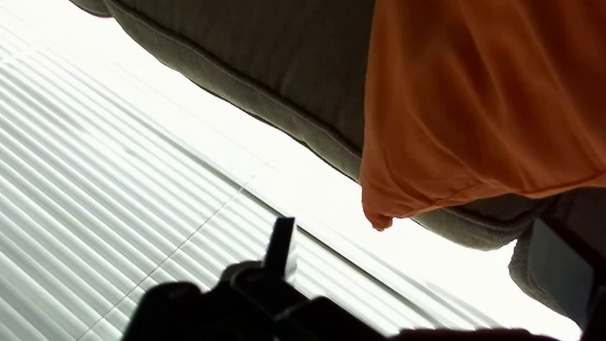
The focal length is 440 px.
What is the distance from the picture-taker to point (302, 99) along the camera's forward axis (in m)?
0.46

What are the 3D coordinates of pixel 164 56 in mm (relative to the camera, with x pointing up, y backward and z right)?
(144, -573, -174)

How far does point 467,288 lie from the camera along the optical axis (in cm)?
67.6

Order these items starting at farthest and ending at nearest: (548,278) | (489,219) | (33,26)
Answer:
(33,26) > (489,219) > (548,278)

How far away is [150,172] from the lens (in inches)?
29.93

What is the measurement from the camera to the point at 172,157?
775 millimetres

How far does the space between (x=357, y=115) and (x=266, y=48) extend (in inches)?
4.92

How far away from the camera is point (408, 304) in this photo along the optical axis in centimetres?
67.8

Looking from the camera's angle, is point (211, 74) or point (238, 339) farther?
point (211, 74)

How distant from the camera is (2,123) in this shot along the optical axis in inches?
31.24

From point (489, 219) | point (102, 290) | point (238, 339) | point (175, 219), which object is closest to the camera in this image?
point (238, 339)

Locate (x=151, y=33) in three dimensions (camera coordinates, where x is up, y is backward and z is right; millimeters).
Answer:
(165, -548, -183)

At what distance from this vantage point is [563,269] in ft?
0.43

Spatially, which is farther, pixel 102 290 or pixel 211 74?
pixel 102 290

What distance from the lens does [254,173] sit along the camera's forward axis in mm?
761

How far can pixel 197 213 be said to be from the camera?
2.391 ft

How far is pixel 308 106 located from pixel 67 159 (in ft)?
1.64

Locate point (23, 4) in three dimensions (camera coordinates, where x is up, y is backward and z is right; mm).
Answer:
(327, -914, -549)

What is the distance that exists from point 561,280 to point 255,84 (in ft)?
1.31

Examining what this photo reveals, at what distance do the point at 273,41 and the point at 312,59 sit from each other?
49 mm

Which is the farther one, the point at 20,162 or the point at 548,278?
the point at 20,162

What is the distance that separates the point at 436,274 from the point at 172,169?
1.554ft

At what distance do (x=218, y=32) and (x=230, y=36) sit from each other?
0.01 m
